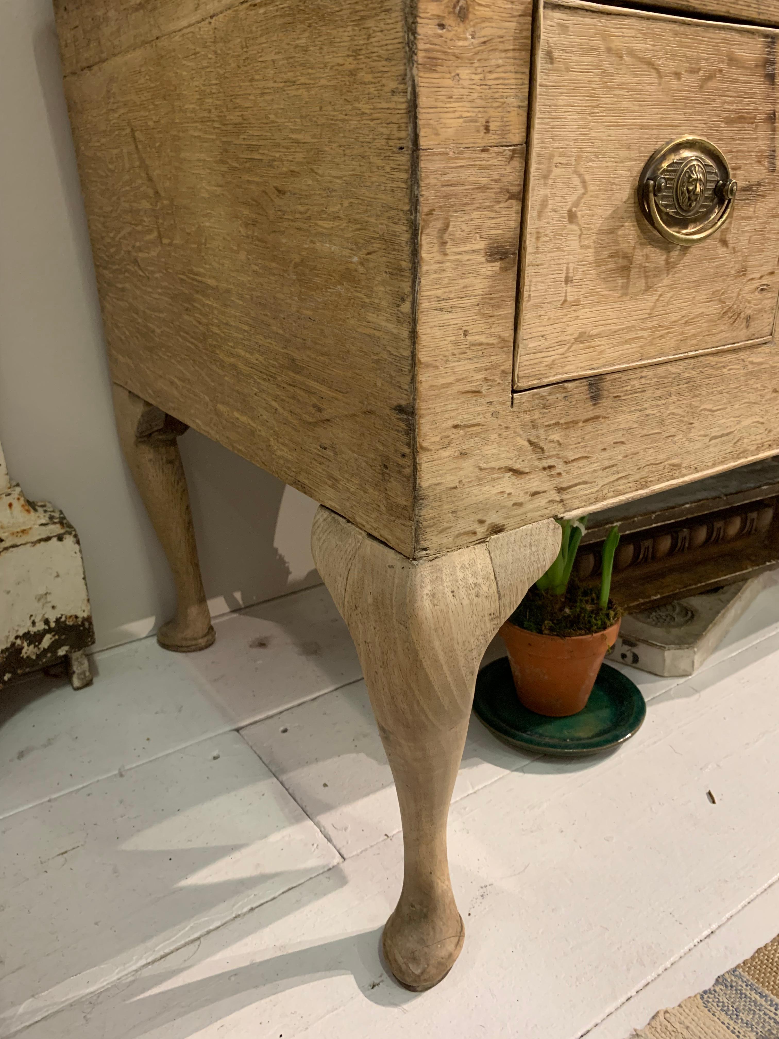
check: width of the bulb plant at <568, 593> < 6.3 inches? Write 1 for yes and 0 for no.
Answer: 1
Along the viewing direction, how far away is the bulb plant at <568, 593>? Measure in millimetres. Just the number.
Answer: 1119
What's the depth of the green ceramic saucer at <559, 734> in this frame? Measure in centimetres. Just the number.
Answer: 108.6
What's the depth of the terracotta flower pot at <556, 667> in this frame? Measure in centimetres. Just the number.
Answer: 108.5
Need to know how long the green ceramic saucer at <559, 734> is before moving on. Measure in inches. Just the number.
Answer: 6.3
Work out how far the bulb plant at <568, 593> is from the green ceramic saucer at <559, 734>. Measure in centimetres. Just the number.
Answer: 13.3
